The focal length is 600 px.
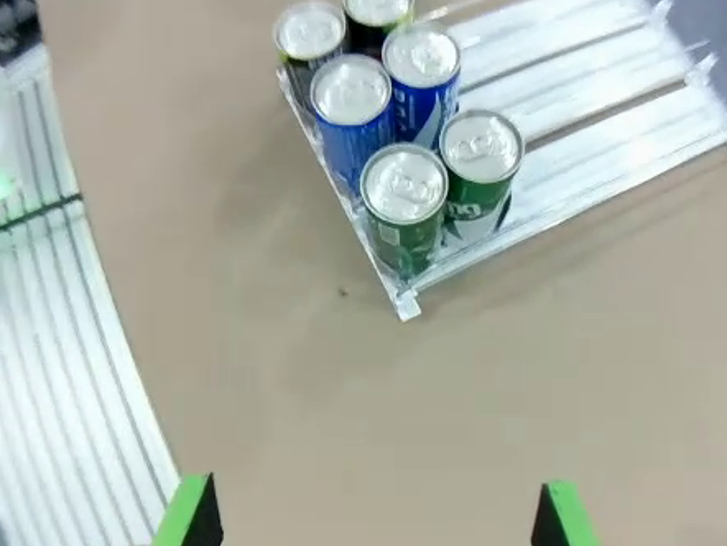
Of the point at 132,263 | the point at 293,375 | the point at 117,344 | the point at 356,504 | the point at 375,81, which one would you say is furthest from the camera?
the point at 117,344

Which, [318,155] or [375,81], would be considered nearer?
[375,81]

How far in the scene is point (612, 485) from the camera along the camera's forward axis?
42.2cm

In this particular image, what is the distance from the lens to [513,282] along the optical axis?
472mm

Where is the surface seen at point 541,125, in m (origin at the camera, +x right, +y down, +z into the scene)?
(0.157, -0.133, 0.500)

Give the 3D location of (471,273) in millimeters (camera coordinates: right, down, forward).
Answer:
(88, 0, 477)

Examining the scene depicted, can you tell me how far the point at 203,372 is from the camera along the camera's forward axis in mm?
477

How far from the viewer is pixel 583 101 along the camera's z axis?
1.652ft

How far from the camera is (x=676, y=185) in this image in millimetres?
480

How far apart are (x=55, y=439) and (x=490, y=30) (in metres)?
0.648

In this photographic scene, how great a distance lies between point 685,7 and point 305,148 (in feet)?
5.452

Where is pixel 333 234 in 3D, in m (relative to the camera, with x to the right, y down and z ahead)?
(-0.026, -0.033, 0.496)

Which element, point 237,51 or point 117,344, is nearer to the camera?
point 237,51

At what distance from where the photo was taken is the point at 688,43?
1522 mm

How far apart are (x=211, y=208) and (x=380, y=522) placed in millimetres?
304

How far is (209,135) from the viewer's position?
0.533m

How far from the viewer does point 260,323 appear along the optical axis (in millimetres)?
483

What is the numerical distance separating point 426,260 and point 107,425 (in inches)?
16.57

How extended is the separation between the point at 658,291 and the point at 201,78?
467 mm

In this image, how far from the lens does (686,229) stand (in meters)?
0.469

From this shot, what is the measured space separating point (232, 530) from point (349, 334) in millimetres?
188

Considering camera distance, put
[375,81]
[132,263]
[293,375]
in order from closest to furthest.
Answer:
[375,81]
[293,375]
[132,263]

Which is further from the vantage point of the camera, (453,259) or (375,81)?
(453,259)
